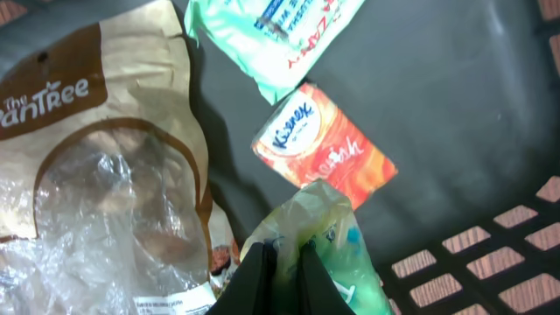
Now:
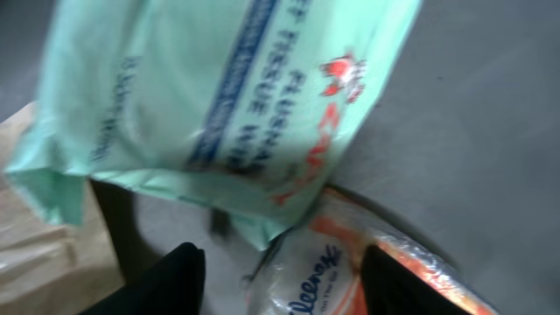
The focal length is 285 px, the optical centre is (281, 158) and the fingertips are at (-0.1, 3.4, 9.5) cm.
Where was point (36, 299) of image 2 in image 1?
[151, 93]
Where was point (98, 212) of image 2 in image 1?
[188, 61]
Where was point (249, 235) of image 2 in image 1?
[267, 96]
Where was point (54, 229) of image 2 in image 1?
[167, 61]
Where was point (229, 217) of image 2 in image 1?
[257, 85]
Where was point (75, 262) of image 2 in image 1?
[172, 84]
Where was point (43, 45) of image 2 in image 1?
out of view
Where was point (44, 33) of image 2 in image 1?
out of view
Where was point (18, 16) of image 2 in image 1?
out of view
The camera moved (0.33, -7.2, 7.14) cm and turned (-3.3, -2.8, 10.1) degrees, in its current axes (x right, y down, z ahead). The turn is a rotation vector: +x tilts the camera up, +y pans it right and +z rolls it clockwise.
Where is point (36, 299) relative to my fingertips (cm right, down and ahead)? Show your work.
Same point in image 1: (151, 93)
Lens distortion: small
Without the rotation = (151, 93) rotated by (3.3, 2.8, -10.1) degrees = (155, 100)
Disparity in y = 100 − 299 = -199 px
Pixels from centre = 100 − 158 = -58 px
Depth = (focal length × move down − pixels from centre × move ahead) ÷ disparity = (285 × (-7.2) − (-58) × 7.14) ÷ (-199) = (-2052 − (-414.12)) ÷ (-199) = -1637.88 ÷ (-199) = 8.2 cm
Right of the camera = (x − centre x) × depth ÷ focal length = (36 − 281) × 8.2 ÷ 285 = -7.0 cm
Down from the camera = (y − centre y) × depth ÷ focal length = (299 − 158) × 8.2 ÷ 285 = 4.1 cm
Offset = (right, down, depth) − fingertips = (-7.0, 4.1, 8.2) − (-0.1, 3.4, 9.5) = (-6.9, 0.7, -1.3) cm
Is that point where the fingertips would close? no
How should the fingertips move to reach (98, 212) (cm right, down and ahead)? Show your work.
Same point in image 1: (188, 61)
Lens distortion: small
Without the rotation = (188, 61) rotated by (3.3, 2.8, -10.1) degrees = (184, 61)
Disparity in y = 61 − 212 = -151 px
Pixels from centre = 61 − 158 = -97 px
Depth = (focal length × move down − pixels from centre × move ahead) ÷ disparity = (285 × (-7.2) − (-97) × 7.14) ÷ (-151) = (-2052 − (-692.58)) ÷ (-151) = -1359.42 ÷ (-151) = 9.0 cm
Right of the camera = (x − centre x) × depth ÷ focal length = (98 − 281) × 9.0 ÷ 285 = -5.8 cm
Down from the camera = (y − centre y) × depth ÷ focal length = (212 − 158) × 9.0 ÷ 285 = 1.7 cm
Offset = (right, down, depth) − fingertips = (-5.8, 1.7, 9.0) − (-0.1, 3.4, 9.5) = (-5.7, -1.7, -0.5) cm
Is that point where the fingertips would close? no
